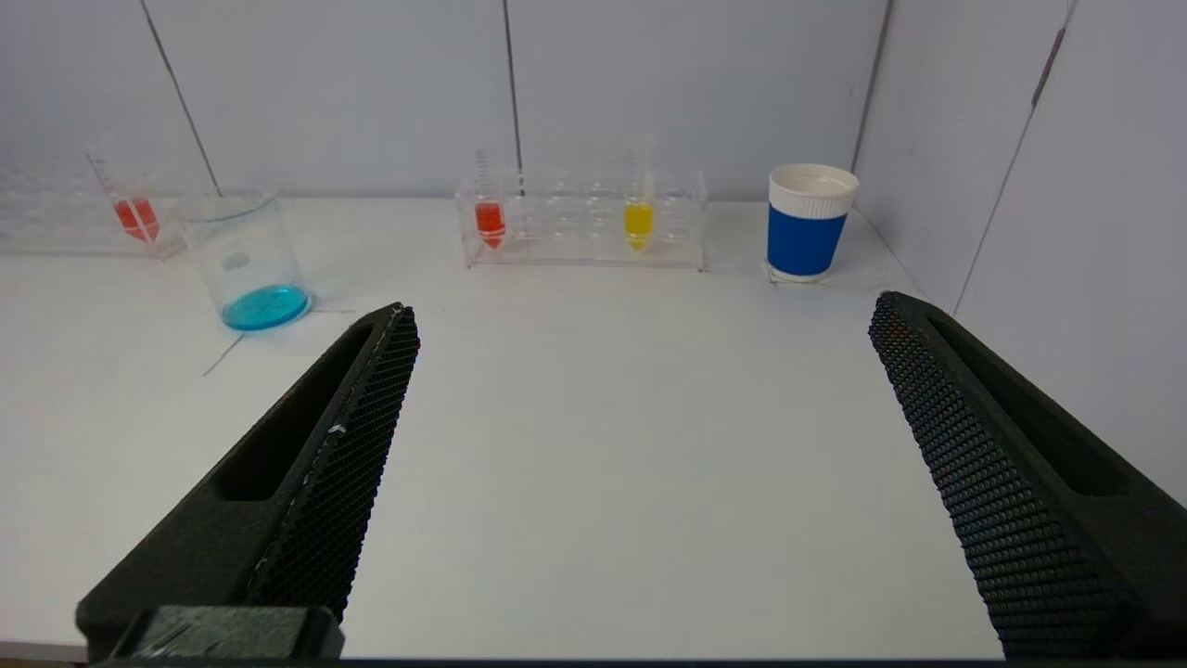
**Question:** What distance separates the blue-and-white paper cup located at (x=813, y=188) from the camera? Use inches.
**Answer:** around 22.0 in

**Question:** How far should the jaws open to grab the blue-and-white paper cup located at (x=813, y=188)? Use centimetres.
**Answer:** around 6.3 cm

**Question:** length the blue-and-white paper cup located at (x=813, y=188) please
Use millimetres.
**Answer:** around 111 mm

